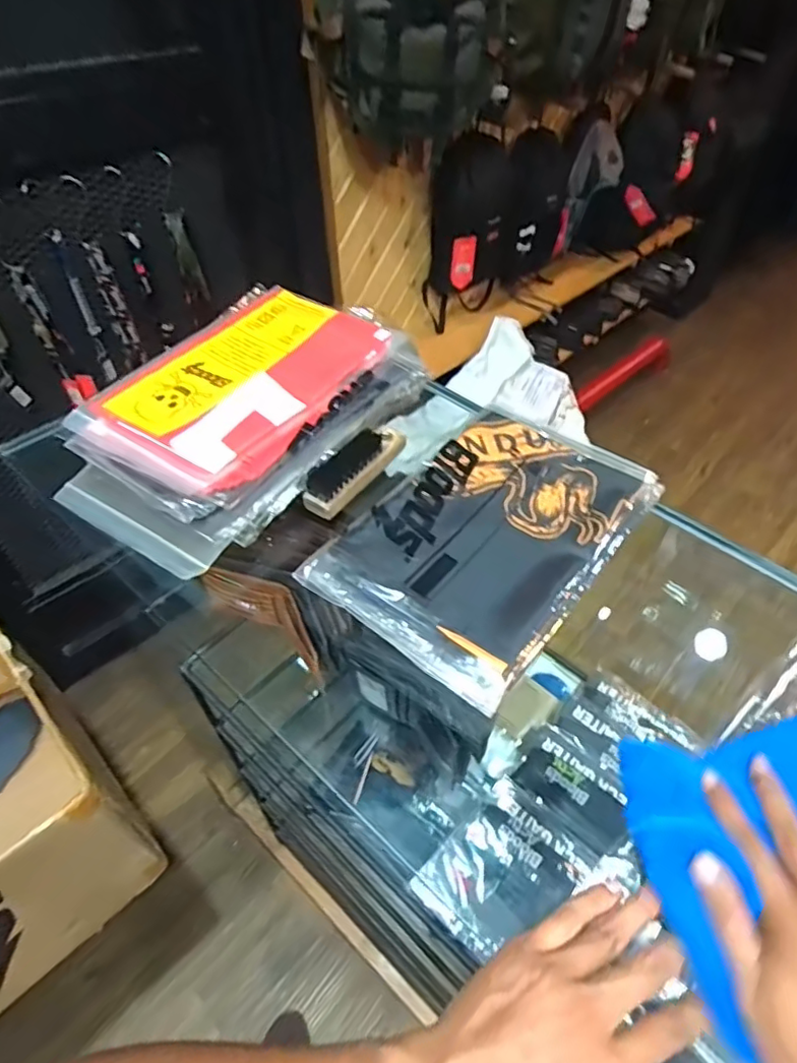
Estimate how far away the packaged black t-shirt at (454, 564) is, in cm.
53.6
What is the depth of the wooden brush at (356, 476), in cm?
57.8
